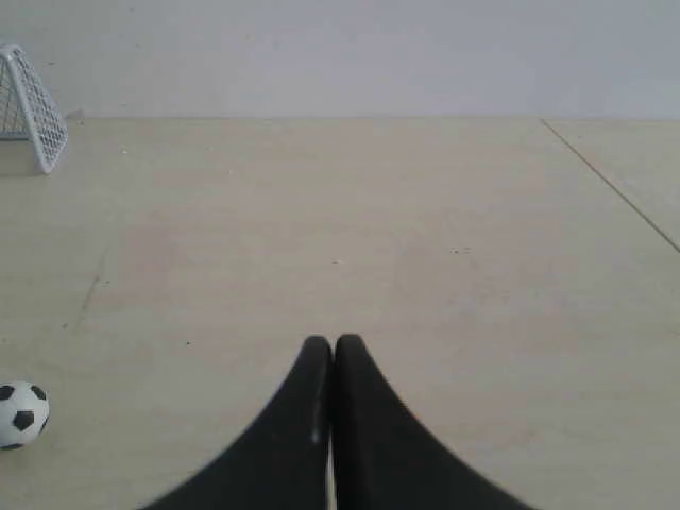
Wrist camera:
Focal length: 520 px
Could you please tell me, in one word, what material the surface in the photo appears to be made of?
Wood

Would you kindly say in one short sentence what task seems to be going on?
The gripper seems to be set up to move a small ball, perhaps into the toy goal.

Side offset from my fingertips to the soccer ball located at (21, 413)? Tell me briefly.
I'd say 6.5 inches left.

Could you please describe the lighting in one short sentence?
The lighting is soft, even and slightly dim.

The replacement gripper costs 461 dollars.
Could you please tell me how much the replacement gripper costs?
461 dollars

